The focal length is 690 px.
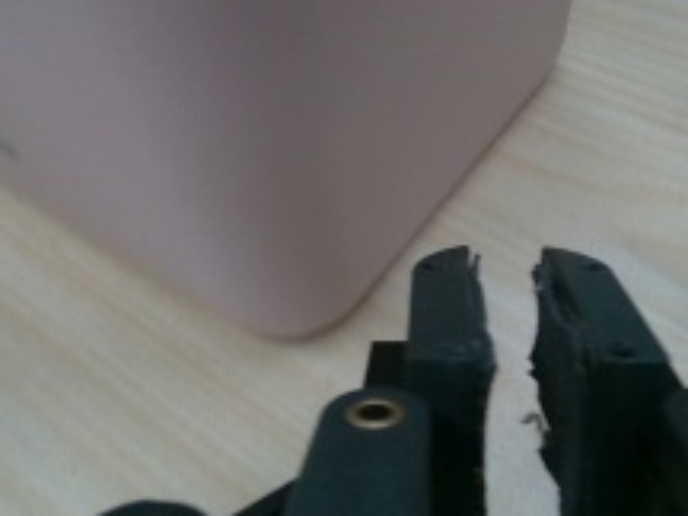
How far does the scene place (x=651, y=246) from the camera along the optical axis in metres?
0.180

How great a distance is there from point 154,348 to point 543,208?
11.0 centimetres

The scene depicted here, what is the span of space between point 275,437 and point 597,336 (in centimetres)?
9.8

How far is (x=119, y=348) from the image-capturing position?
0.179m

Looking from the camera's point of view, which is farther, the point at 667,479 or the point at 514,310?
the point at 514,310

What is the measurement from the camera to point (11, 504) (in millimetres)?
158

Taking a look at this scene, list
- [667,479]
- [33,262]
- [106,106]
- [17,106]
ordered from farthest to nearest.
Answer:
1. [33,262]
2. [17,106]
3. [106,106]
4. [667,479]

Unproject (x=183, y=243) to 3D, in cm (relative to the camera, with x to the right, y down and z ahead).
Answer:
(-3.4, -0.3, 15.5)

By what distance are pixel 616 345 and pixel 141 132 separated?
89 millimetres

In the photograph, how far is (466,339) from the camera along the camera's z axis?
0.080 metres

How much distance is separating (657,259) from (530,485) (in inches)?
2.88

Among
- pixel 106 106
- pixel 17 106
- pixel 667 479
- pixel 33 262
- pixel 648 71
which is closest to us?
pixel 667 479

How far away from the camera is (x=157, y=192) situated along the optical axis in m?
0.142

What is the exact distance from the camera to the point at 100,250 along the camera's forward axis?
19.8cm

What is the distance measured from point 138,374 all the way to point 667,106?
176 mm

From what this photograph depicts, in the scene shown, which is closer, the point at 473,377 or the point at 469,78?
the point at 473,377

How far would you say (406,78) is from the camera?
14.7 cm

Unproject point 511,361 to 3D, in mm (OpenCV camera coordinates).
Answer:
(41, 25, 164)

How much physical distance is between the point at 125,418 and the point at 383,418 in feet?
0.359

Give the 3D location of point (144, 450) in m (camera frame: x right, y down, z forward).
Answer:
(-0.044, 0.043, 0.162)

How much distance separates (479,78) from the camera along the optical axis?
0.582 feet

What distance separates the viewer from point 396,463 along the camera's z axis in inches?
2.55

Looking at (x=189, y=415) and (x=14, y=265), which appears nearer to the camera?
(x=189, y=415)
